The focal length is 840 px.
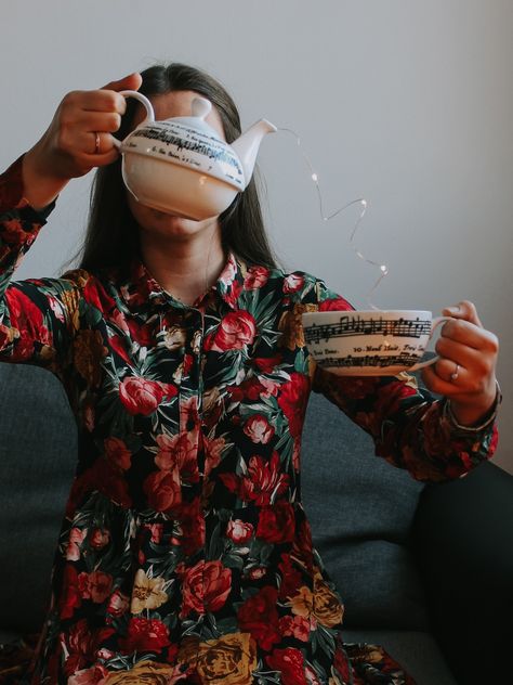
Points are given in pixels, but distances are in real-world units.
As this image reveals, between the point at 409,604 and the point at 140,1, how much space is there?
47.8 inches

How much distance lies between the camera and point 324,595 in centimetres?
98

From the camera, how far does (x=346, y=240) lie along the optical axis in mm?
1712

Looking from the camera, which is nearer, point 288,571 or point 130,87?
point 130,87

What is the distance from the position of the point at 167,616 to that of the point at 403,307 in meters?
1.01

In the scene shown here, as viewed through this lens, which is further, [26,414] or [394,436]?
[26,414]

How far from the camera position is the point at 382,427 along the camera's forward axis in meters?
1.01

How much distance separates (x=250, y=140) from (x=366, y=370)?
0.26 metres

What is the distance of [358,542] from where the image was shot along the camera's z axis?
1390mm

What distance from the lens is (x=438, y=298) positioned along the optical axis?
1.73 m

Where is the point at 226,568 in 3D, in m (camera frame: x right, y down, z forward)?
(-0.03, 0.25, 0.92)

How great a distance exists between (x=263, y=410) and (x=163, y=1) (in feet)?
3.35

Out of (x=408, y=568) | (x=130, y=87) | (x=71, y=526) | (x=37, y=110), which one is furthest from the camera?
(x=37, y=110)

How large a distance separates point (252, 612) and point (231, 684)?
0.28ft

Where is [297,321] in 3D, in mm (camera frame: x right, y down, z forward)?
(50, -26, 1043)

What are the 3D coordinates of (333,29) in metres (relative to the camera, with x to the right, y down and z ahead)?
(0.15, -0.62, 1.67)

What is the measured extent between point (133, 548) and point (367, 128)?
1.07 meters

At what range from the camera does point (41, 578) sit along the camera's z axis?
1319 mm

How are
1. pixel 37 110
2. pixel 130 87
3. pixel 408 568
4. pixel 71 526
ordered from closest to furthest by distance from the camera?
pixel 130 87, pixel 71 526, pixel 408 568, pixel 37 110

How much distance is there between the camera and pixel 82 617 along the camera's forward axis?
906mm

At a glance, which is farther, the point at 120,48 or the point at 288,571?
the point at 120,48

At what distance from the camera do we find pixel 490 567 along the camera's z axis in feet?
3.58

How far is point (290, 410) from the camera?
3.26 ft
